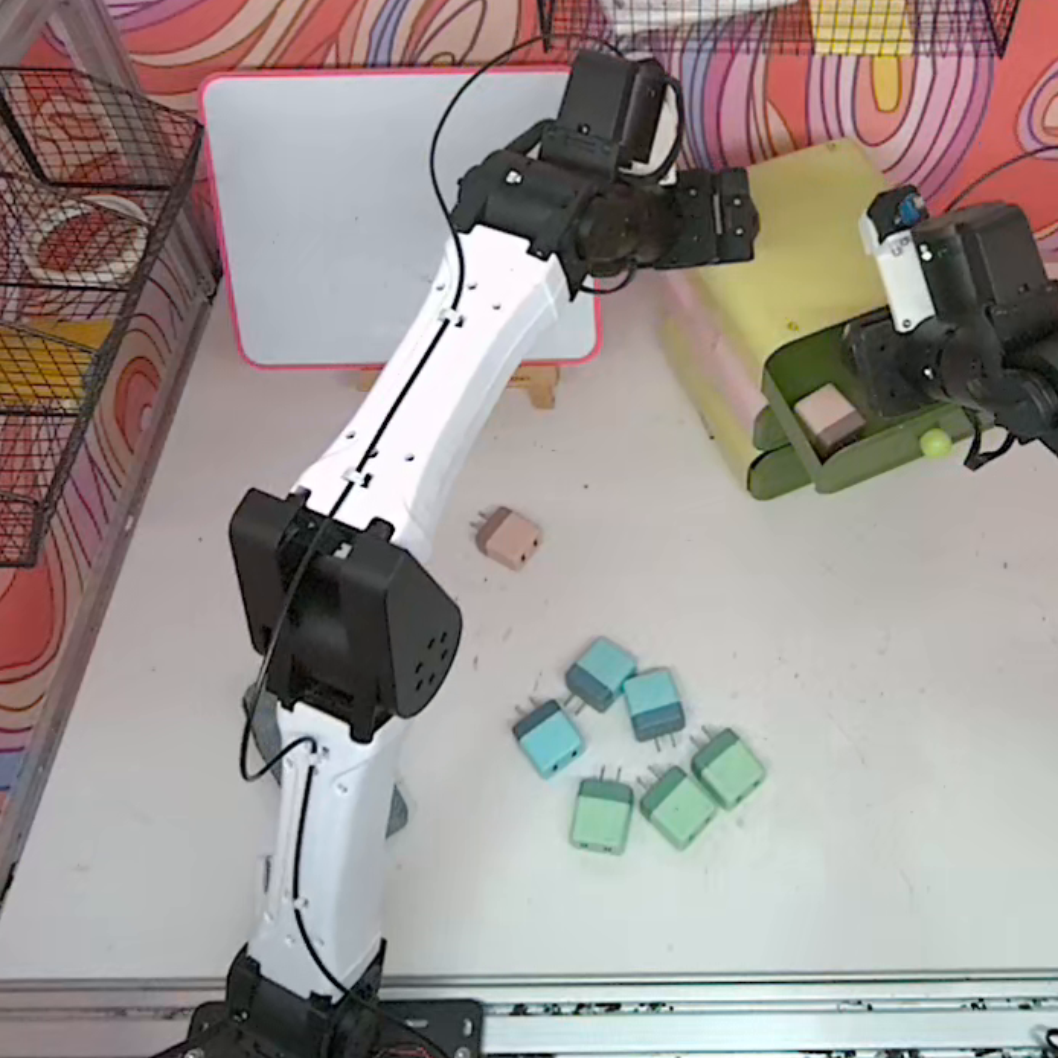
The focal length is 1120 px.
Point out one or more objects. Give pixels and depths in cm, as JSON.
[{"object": "teal plug", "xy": [545, 730], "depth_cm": 87.4}, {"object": "aluminium frame rail front", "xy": [84, 1055], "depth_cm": 76.1}, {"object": "yellow block in back basket", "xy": [845, 16], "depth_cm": 92.3}]
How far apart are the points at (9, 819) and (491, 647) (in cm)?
40.6
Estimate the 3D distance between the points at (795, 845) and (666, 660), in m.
0.174
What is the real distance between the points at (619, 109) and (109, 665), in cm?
67.4
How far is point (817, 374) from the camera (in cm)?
88.1
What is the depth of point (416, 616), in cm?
55.0
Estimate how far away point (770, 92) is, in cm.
110.6
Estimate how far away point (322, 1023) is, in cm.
63.7
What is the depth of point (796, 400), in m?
0.884
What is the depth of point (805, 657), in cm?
93.6
